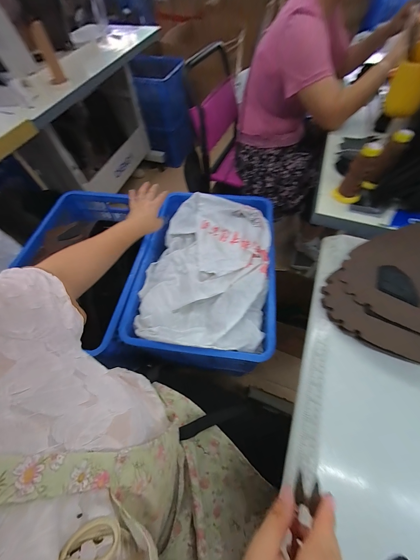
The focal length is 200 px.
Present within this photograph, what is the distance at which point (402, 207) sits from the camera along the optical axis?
0.49 metres

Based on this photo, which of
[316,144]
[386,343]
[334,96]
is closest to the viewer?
[386,343]

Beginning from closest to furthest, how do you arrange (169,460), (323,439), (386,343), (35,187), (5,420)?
(5,420) → (169,460) → (386,343) → (323,439) → (35,187)

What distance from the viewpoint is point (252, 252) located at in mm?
676

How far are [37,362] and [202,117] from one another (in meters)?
0.98

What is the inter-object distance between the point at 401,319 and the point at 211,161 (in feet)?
3.19

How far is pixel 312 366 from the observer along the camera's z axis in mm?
374

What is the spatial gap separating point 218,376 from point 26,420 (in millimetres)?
864

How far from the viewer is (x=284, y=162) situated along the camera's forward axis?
831mm

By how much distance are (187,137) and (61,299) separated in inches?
57.57

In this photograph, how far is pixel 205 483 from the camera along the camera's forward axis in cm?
41.2

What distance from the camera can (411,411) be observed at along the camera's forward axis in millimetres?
492

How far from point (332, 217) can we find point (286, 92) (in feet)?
1.70

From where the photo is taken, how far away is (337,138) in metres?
0.60

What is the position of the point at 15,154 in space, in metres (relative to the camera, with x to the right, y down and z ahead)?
(-0.961, -0.619, 1.015)

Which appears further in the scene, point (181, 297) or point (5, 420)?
point (181, 297)

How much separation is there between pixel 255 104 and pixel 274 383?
43.83 inches

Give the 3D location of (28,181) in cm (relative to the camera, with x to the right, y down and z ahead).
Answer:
(-98.2, -53.2, 111.1)

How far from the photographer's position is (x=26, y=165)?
106.0 centimetres

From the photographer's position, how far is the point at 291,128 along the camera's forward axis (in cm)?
81.6

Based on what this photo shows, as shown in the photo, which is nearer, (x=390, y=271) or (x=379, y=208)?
(x=390, y=271)

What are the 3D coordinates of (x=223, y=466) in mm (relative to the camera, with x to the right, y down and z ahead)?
(28, 387, 426)

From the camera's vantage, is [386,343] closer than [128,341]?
Yes
